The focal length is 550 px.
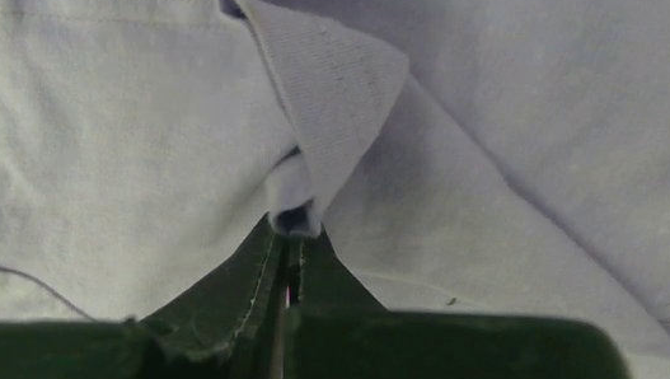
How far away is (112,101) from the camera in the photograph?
146mm

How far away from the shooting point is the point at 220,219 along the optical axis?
0.519 feet

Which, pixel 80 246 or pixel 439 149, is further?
pixel 80 246

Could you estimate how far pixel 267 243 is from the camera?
0.378ft

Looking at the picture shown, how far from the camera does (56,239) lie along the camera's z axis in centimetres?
16.5

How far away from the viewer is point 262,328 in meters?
0.075

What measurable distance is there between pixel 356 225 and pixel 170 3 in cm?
7.7

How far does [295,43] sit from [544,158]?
0.071 metres

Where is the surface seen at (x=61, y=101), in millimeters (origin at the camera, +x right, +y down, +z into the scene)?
(-76, -25, 147)

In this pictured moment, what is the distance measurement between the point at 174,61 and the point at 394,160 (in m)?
0.064

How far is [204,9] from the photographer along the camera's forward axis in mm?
134

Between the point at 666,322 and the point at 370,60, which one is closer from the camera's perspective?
the point at 370,60

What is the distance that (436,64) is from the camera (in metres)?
0.137

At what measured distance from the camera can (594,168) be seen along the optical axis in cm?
14.5

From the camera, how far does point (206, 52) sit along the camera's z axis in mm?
139

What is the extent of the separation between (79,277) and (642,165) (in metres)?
0.167

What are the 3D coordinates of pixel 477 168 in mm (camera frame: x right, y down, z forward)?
(37, -6, 146)

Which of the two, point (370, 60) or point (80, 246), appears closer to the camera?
point (370, 60)

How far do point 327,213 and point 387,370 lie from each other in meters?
0.120

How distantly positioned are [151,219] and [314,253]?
2.79 inches

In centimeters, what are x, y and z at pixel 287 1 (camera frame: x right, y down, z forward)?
(-1.2, -4.7, 13.3)
